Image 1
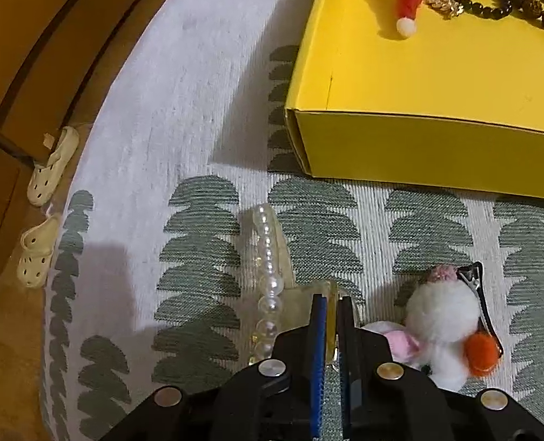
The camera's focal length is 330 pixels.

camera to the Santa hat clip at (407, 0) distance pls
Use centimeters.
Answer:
Around 18.9 cm.
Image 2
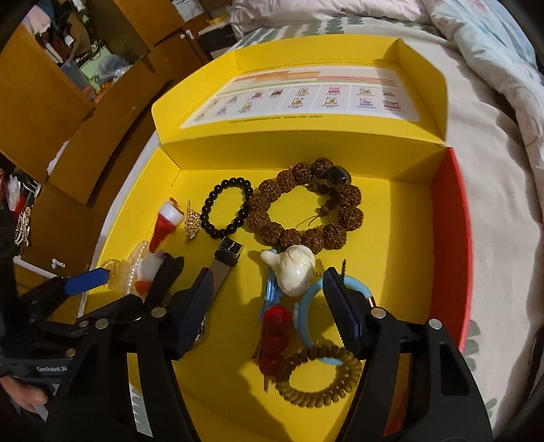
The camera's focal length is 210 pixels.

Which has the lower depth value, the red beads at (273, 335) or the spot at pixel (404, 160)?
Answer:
The red beads at (273, 335).
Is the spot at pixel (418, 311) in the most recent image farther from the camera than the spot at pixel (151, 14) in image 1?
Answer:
No.
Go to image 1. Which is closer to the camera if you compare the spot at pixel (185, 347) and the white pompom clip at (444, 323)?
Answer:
The white pompom clip at (444, 323).
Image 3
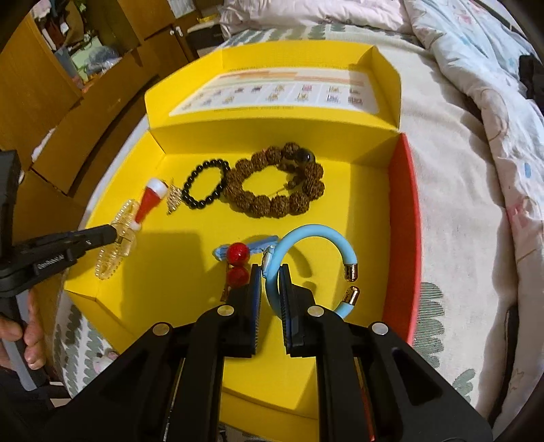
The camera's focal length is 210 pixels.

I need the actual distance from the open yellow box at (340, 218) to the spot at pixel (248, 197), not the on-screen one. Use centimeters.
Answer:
Around 8.7 cm.
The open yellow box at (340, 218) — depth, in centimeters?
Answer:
Around 18.5 cm.
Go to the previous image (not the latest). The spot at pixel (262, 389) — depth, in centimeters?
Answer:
Around 12.4 cm.
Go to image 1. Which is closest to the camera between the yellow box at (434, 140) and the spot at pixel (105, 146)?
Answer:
The yellow box at (434, 140).
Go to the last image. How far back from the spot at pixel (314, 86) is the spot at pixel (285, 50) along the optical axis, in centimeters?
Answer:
Around 8.3 cm.
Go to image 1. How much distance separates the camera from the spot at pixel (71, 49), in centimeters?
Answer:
Around 70.2 cm.
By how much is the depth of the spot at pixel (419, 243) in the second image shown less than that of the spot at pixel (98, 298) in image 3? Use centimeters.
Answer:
5.8 cm.
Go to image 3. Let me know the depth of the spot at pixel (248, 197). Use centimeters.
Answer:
Around 19.5 cm.
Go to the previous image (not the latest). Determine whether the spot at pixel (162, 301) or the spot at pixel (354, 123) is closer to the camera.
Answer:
The spot at pixel (162, 301).
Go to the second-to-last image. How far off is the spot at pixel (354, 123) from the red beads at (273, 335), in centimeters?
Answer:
Around 17.5 cm.
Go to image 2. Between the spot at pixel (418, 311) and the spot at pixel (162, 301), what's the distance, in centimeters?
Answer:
Around 18.9 cm.
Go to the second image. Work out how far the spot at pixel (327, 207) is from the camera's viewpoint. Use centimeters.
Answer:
Around 17.9 cm.
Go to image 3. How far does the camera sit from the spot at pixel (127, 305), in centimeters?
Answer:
Around 18.5 cm.
